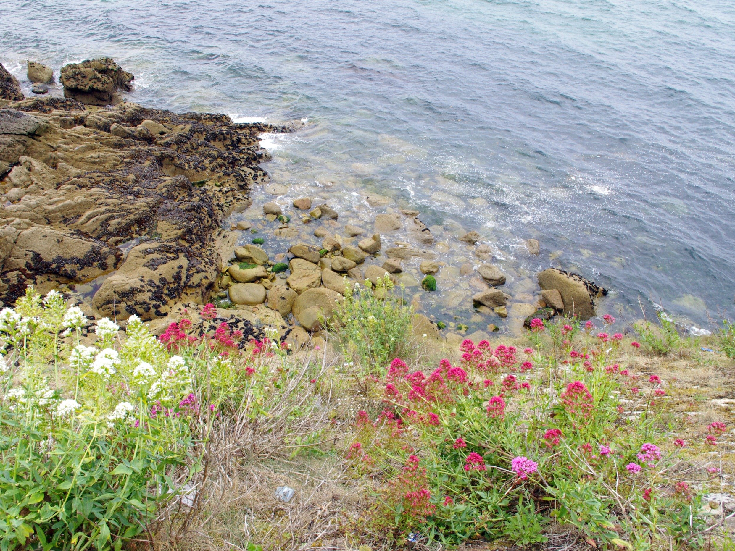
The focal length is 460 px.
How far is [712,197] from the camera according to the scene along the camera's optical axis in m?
14.7

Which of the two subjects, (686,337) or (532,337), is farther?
(686,337)

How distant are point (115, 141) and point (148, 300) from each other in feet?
23.0

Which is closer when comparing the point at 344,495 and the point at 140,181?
the point at 344,495

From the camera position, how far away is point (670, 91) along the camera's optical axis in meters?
21.6

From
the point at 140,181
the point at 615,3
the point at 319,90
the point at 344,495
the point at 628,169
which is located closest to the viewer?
the point at 344,495

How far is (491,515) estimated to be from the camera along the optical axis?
299 cm

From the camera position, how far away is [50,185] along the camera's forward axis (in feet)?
35.2

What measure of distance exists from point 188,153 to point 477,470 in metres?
13.7

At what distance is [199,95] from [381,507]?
20.3 meters

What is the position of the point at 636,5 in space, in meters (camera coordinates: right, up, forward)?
(20.23, 20.26, 34.32)

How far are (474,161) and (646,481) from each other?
14.3 m

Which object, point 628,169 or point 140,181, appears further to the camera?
point 628,169

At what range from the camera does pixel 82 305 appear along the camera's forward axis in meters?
8.33

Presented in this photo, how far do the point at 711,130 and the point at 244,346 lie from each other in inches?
820

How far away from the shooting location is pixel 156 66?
73.3ft

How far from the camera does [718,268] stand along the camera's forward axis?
1201 centimetres

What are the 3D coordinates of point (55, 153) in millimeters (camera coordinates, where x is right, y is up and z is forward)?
(-8043, 3152, 11736)

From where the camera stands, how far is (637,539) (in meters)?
2.39

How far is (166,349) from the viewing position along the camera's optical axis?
4.47 metres

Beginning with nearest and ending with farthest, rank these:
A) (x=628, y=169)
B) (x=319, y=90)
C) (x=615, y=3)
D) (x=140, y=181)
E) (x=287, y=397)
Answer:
1. (x=287, y=397)
2. (x=140, y=181)
3. (x=628, y=169)
4. (x=319, y=90)
5. (x=615, y=3)

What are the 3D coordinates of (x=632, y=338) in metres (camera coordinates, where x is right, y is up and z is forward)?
(5.30, -1.26, 9.16)

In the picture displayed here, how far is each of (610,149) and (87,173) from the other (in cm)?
1721
